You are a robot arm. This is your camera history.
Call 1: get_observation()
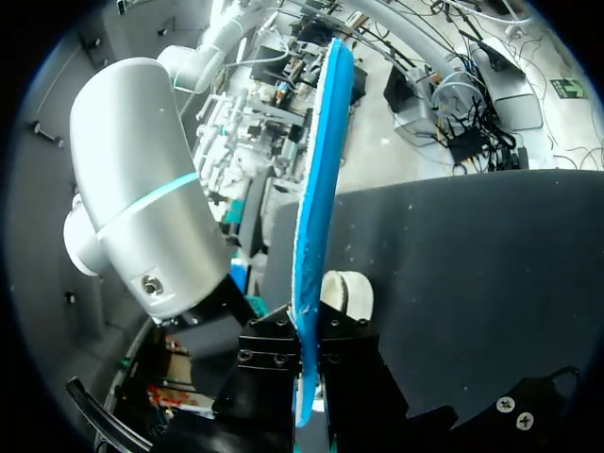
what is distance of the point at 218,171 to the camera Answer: roughly 8.1 ft
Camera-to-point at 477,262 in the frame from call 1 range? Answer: roughly 0.5 ft
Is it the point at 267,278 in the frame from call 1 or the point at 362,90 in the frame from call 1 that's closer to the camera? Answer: the point at 267,278 in the frame from call 1
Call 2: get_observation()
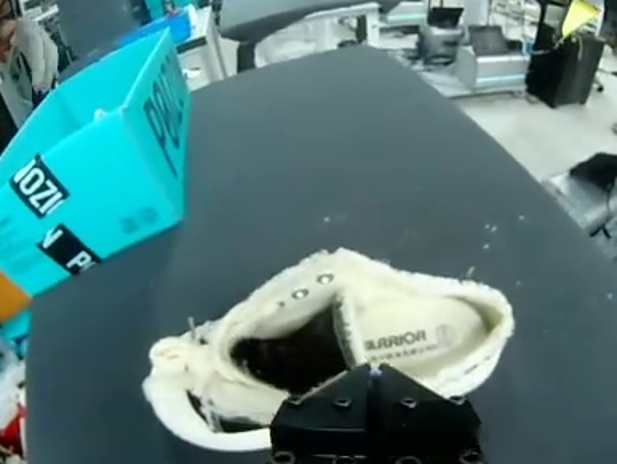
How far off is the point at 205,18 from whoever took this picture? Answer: roughly 4.4 ft
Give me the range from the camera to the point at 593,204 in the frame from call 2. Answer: roughly 2.5 ft
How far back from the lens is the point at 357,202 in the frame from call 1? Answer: roughly 1.2 ft
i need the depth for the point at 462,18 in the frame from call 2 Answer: roughly 5.8 ft
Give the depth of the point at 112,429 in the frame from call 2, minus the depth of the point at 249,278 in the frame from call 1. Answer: -4.1 ft
